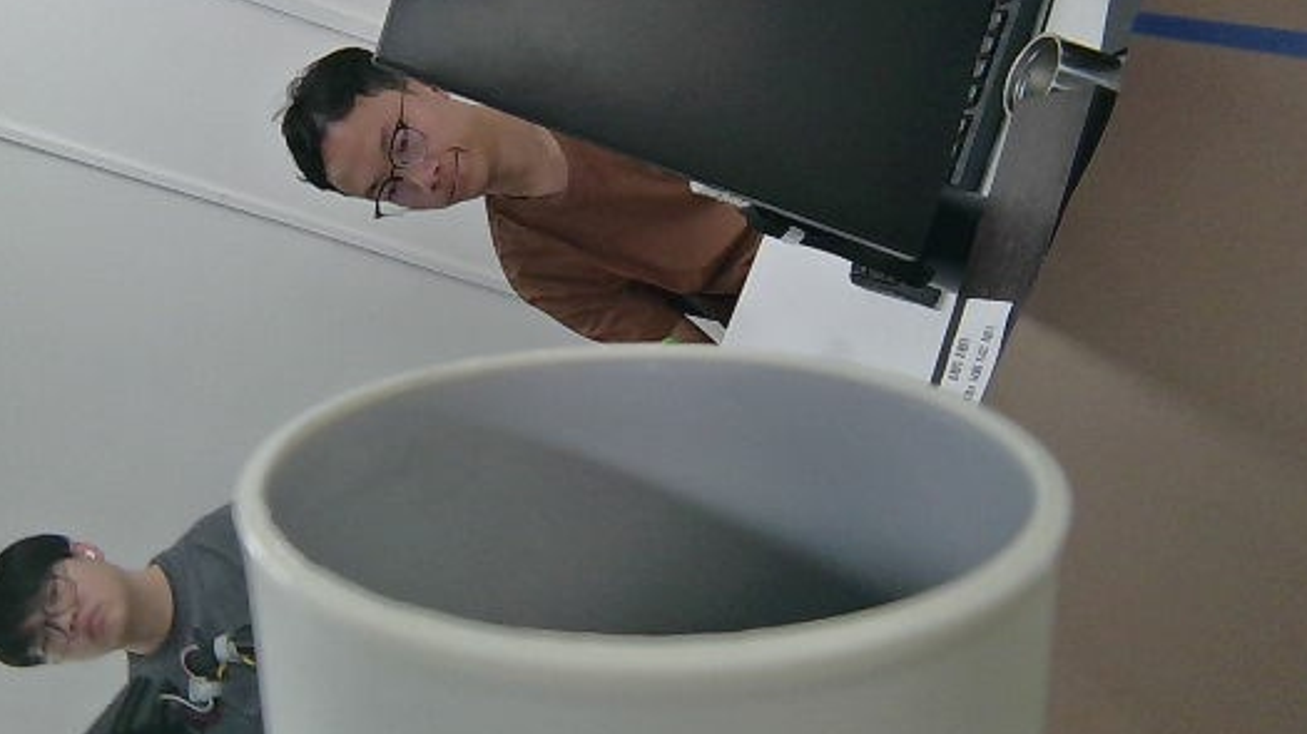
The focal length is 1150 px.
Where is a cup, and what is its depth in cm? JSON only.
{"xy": [668, 707], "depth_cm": 8.5}
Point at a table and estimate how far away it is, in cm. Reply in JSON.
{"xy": [1196, 282], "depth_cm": 47.3}
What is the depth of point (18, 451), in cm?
252.2
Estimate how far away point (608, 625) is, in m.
0.158
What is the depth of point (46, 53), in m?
2.326
